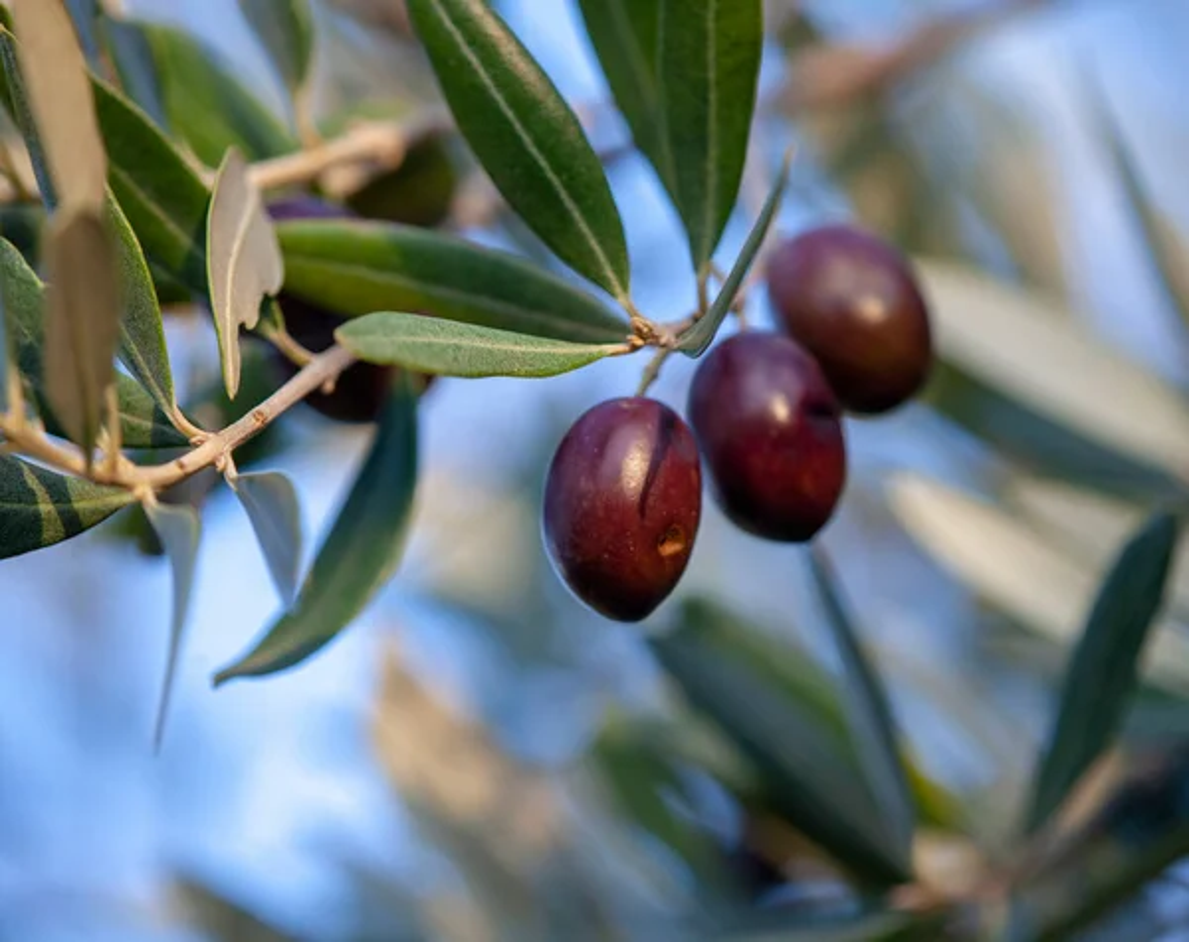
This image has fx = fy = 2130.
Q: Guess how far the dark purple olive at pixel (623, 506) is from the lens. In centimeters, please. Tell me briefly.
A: 18.9 centimetres from the camera.
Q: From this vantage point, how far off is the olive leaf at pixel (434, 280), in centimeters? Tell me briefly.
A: 21.3 centimetres, roughly.
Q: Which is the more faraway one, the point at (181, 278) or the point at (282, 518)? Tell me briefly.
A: My answer is the point at (181, 278).
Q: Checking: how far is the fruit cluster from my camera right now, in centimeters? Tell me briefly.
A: 20.6 centimetres, roughly.
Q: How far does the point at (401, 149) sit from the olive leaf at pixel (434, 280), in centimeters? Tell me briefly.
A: roughly 6.7 centimetres
